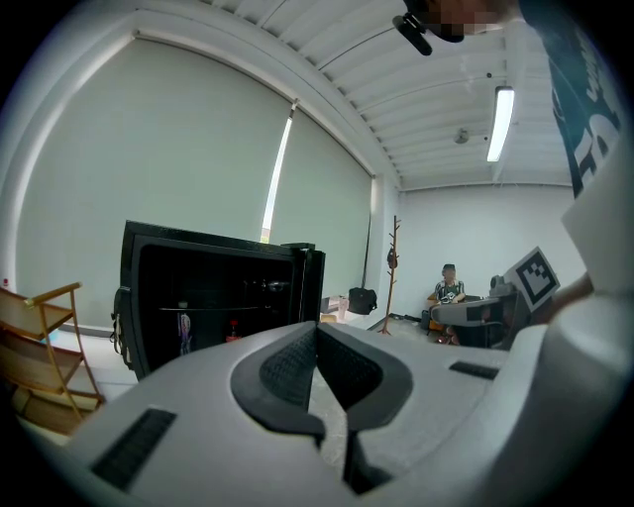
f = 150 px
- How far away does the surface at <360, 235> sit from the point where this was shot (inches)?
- ~83.3 in
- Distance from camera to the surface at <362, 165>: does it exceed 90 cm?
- yes
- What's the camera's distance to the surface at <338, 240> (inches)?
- ~67.9 in
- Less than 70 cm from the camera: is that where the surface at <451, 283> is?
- no
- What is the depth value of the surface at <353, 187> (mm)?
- ~1943 mm
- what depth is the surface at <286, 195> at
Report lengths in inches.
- ~46.6 in
